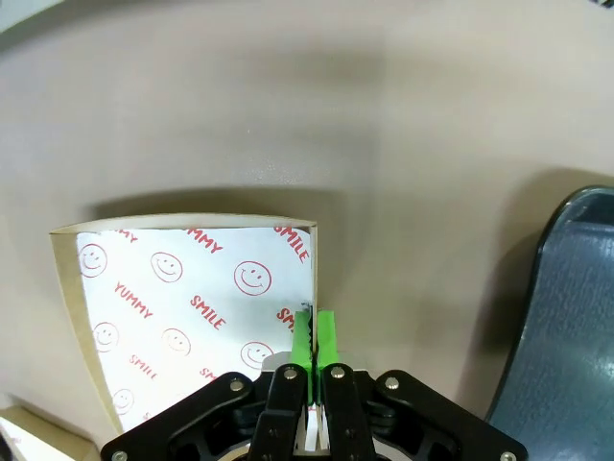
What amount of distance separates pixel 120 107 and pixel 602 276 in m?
0.266

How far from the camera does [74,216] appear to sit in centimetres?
16.5

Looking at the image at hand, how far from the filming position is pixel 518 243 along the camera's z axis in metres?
0.145

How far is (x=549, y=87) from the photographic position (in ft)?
0.407

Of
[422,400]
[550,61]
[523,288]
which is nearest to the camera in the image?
[422,400]

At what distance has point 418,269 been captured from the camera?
15.4 centimetres

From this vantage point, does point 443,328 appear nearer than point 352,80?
No

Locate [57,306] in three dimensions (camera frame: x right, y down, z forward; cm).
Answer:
(-16.6, 4.6, 18.5)

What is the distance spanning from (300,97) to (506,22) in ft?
0.339

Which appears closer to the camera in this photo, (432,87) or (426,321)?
(432,87)

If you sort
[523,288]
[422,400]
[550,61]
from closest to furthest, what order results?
[422,400]
[550,61]
[523,288]

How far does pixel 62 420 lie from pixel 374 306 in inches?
11.27

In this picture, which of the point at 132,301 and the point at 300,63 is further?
the point at 132,301

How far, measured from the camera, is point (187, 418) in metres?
0.081

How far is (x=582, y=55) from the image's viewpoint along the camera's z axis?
0.380 ft

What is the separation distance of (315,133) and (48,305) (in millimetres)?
205

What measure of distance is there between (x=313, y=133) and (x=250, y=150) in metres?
0.028

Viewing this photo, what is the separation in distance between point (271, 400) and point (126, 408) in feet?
0.484

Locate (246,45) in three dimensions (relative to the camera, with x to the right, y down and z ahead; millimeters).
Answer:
(-27, -84, 135)

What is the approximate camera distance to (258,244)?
0.478 ft

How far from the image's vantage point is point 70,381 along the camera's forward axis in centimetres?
20.3

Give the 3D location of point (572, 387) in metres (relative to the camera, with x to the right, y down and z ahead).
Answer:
(0.164, 0.093, 0.156)

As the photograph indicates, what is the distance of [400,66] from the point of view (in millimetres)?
131
